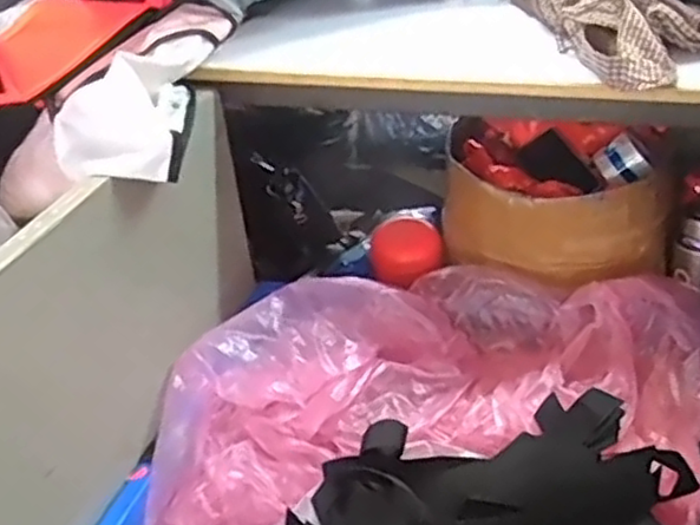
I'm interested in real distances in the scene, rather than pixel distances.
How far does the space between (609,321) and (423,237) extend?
31.3 cm

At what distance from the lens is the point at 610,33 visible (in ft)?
2.911

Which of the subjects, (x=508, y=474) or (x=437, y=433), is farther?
(x=437, y=433)

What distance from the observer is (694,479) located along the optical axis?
870 mm

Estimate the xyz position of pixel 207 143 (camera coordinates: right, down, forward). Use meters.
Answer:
(-0.174, -0.148, 0.995)

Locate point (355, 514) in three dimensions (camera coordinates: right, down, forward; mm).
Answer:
(8, 246, 806)

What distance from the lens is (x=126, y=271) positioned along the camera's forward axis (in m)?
0.993

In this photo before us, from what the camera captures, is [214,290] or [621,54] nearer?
[621,54]

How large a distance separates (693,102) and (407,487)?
0.519 metres

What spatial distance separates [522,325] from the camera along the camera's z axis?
3.525ft

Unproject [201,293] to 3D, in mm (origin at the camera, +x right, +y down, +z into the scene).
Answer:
(-190, 38, 1069)

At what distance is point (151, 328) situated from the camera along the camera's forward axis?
104.0cm

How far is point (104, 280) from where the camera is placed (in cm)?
99.3

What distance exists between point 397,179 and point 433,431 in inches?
27.81

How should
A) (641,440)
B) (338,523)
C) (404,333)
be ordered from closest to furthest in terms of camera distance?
1. (338,523)
2. (641,440)
3. (404,333)

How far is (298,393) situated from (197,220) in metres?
0.252

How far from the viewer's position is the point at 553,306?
1.045m

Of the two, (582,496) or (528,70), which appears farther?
(528,70)

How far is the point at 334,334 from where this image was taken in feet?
3.387

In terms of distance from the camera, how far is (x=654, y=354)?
0.996 m

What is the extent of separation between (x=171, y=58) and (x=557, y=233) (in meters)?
0.542

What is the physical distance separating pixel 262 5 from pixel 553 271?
55.5 centimetres

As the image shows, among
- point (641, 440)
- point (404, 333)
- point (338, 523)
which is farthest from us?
point (404, 333)
